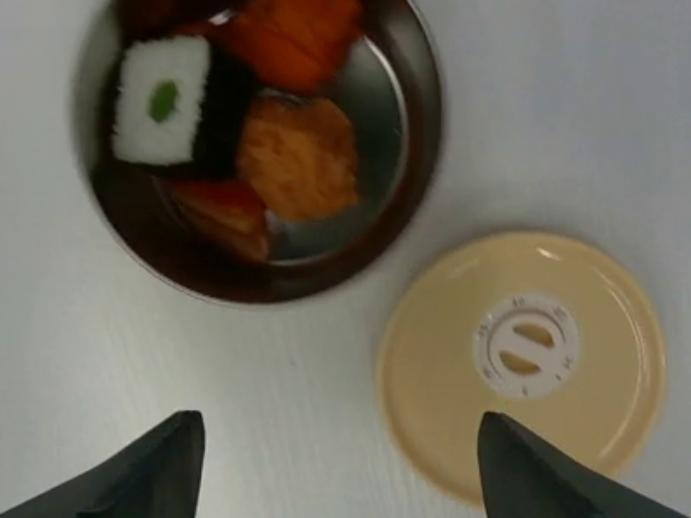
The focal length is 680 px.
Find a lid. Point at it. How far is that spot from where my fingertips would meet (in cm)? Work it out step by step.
Where the fingertips would meet: at (339, 430), depth ≈ 14.9 cm
Lid: at (526, 325), depth ≈ 26.8 cm
Forward = object depth - fingertip depth = 26.8 - 14.9 = 11.9 cm
Right of the fingertips ≈ 7.3 cm
Down from the fingertips ≈ -2.5 cm
Total distance = sqrt(forward^2 + right^2 + down^2) = sqrt(11.9^2 + 7.3^2 + (-2.5)^2) = 14.2 cm
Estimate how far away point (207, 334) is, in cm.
28.0
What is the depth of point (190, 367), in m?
0.283
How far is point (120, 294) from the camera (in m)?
0.278
